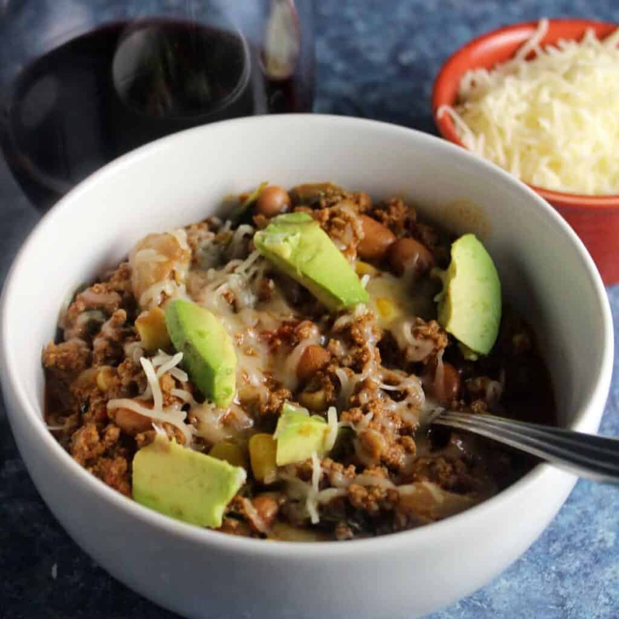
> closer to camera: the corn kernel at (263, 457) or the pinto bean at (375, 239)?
the corn kernel
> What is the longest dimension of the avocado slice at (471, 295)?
around 0.028 meters
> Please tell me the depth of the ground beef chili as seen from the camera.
around 0.323 meters
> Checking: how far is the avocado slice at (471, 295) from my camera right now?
around 0.337 meters
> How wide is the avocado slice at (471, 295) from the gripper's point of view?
around 0.015 meters
